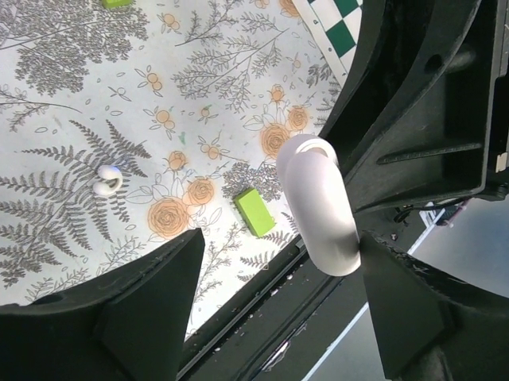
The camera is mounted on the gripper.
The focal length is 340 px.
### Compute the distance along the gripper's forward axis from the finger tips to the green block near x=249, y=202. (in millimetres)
149 millimetres.

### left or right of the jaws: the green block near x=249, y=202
Left.

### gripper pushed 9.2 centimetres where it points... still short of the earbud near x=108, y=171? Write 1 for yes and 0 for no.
1

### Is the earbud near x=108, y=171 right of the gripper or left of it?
Left.

